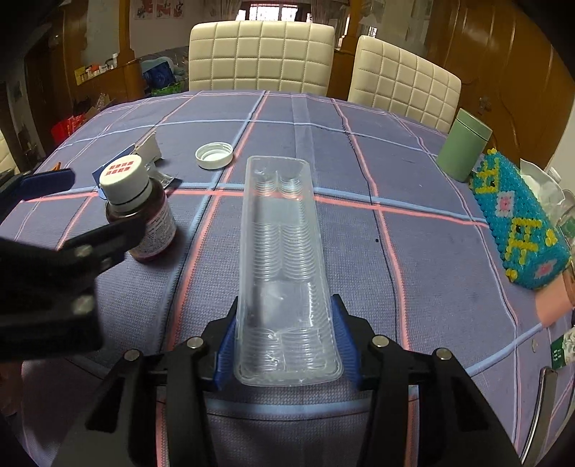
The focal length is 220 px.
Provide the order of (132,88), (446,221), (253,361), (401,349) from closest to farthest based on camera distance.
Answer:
(401,349) → (253,361) → (446,221) → (132,88)

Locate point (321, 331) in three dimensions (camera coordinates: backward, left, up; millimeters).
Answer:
(-120, -19, -51)

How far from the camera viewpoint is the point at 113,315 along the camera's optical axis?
0.360ft

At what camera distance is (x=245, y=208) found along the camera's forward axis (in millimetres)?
168

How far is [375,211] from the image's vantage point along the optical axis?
7.81 inches

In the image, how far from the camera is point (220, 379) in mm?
61

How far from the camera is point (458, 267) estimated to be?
0.169m

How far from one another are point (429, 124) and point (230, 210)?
749mm

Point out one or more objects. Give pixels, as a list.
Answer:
- clear tray [284, 273]

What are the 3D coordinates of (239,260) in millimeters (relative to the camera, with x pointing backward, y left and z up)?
(-149, 33, -12)

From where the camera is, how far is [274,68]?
45.7cm

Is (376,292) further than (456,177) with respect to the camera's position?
No

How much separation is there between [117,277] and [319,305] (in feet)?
0.480

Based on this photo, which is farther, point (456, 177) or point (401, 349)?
point (456, 177)

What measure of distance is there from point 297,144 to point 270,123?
0.074 meters

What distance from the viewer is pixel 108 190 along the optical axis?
0.293 feet

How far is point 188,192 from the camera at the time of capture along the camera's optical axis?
18.6 cm

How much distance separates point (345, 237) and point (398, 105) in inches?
24.27
